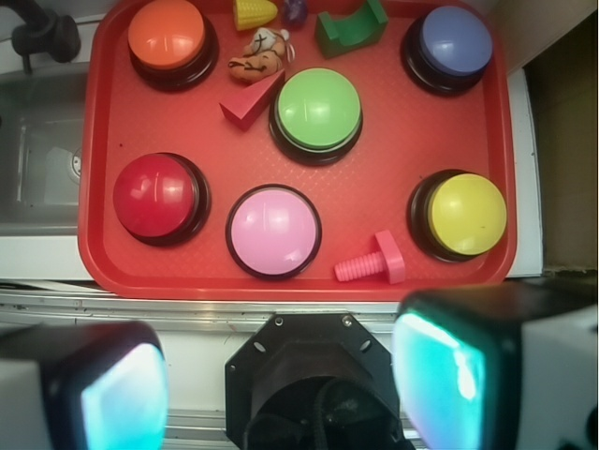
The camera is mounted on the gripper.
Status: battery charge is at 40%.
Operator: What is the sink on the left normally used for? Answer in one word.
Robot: Washing
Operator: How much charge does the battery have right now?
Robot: It's at 40%.
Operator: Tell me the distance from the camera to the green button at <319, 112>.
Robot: 10.1 in
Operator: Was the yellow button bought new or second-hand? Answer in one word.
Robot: Unknown
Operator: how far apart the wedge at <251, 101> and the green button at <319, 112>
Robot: 2.3 in
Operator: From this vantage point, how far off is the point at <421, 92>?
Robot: 11.7 in
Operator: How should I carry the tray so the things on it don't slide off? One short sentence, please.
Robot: Hold it flat with both hands and move slowly.
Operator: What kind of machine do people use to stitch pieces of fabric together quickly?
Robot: A sewing machine.
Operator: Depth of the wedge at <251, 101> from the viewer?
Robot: 10.2 in
